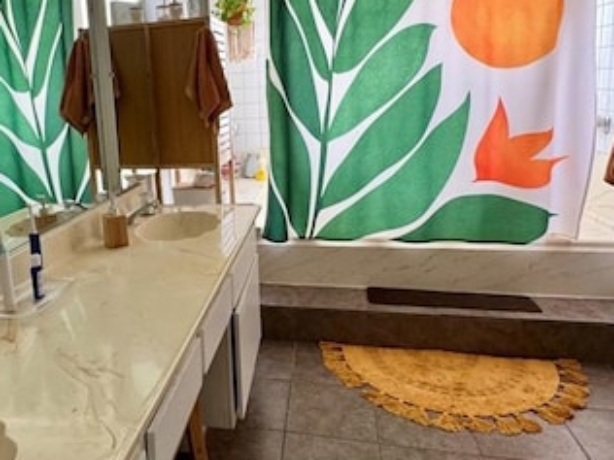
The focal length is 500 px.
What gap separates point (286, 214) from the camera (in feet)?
9.57

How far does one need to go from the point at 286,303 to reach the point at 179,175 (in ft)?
2.98

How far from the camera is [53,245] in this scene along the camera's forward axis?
1.52 metres

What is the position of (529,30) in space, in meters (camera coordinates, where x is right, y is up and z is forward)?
(1.02, 0.98, 2.56)

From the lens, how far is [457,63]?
262 centimetres

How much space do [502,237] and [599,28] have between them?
1.24m

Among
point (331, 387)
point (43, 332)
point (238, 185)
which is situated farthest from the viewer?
point (238, 185)

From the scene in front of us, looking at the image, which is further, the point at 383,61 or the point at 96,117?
the point at 383,61

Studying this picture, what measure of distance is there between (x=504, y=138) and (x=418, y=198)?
50cm

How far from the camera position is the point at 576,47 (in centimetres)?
258

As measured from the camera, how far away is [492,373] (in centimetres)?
265

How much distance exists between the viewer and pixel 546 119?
8.87 ft

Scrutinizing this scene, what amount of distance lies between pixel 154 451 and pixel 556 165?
8.15 feet

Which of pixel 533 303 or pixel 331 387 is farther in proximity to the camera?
pixel 533 303

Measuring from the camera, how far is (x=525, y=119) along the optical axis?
2.70m

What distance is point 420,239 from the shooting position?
115 inches

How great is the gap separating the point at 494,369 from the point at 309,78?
1666 millimetres

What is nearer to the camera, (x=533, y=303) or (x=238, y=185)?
(x=533, y=303)

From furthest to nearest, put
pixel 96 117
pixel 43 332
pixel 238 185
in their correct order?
pixel 238 185, pixel 96 117, pixel 43 332

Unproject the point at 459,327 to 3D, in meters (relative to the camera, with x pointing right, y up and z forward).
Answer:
(0.69, -0.45, 2.75)

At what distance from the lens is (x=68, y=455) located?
0.76 meters

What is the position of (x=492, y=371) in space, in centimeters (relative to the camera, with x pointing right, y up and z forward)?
(80, -62, 266)

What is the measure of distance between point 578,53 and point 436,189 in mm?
891
